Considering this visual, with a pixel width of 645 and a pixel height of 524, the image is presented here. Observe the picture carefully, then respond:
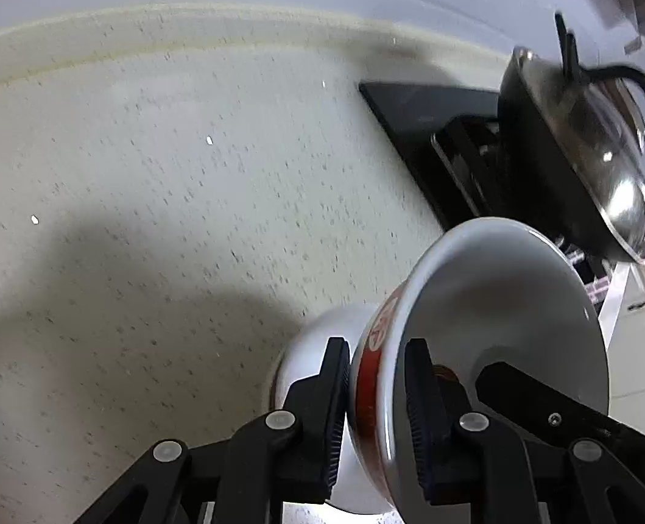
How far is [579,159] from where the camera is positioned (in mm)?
273

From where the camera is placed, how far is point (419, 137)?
40.4 cm

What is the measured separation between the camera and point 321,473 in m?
0.068

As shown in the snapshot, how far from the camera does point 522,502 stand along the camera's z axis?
1.94 inches

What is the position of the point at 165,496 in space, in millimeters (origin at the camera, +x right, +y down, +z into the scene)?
(-32, 45, 58)

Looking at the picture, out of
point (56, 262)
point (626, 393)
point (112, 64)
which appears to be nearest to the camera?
point (56, 262)

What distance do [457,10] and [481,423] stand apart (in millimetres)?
576

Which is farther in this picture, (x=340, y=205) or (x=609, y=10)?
(x=609, y=10)

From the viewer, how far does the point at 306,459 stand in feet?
0.238

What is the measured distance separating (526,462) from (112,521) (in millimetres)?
82

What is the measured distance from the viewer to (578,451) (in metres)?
0.059

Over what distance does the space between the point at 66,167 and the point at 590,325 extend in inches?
12.83

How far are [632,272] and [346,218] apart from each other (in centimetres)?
160.0

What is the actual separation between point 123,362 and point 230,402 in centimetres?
7.0

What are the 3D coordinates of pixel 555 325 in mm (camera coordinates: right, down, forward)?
(108, 31, 152)

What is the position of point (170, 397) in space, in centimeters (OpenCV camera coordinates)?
(-9.2, 7.9, 20.1)

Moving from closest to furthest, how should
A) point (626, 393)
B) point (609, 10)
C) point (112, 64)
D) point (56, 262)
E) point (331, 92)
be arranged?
1. point (56, 262)
2. point (112, 64)
3. point (331, 92)
4. point (609, 10)
5. point (626, 393)

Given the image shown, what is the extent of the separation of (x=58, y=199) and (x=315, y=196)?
20.1 centimetres

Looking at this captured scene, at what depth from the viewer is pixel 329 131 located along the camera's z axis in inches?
13.57

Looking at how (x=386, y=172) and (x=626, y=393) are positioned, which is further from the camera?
(x=626, y=393)

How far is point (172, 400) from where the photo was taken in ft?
0.660

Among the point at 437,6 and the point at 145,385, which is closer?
the point at 145,385

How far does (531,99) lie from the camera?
0.287 metres
